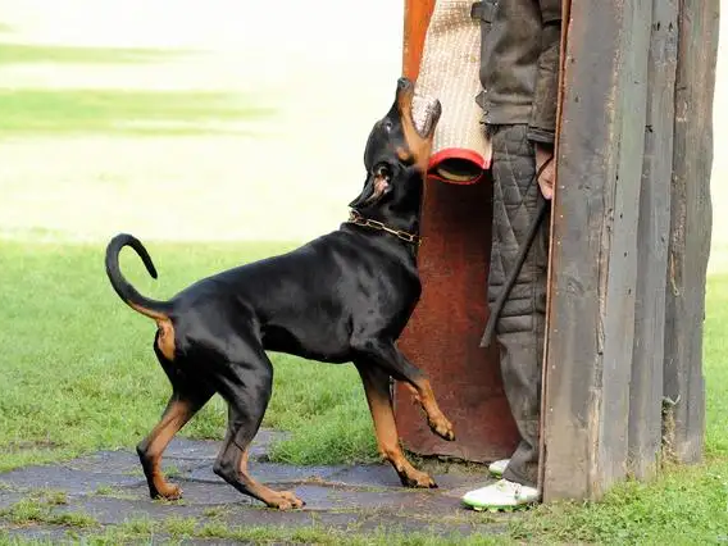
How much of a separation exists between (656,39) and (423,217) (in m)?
2.11

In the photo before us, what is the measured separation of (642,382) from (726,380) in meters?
5.42

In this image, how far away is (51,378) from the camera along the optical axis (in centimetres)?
1650

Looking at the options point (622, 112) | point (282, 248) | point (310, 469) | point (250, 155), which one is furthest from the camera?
point (250, 155)

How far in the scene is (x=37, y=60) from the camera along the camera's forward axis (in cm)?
5860

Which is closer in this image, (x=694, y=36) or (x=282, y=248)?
(x=694, y=36)

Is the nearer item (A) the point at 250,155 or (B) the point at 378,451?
(B) the point at 378,451

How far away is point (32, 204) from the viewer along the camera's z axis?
31504 millimetres

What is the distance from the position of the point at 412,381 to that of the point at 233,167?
25371 millimetres

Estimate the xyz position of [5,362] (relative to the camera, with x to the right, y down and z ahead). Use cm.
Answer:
(-195, 49, 1724)

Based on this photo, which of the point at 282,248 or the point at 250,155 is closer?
the point at 282,248

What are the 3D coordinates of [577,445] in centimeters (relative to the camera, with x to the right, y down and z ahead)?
(73, 59, 1087)

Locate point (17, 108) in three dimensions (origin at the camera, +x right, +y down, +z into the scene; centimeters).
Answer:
(-520, -247, 4741)

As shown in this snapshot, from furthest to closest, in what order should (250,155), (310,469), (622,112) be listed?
(250,155)
(310,469)
(622,112)

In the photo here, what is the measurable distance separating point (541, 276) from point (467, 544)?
5.62 feet

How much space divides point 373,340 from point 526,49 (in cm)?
131

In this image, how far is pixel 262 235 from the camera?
28454mm

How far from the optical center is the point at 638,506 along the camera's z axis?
35.3 ft

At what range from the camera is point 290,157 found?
127ft

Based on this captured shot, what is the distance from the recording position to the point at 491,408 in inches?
515

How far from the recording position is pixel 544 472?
11.0 metres

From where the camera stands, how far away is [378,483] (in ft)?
41.0

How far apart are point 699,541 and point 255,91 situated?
4280 centimetres
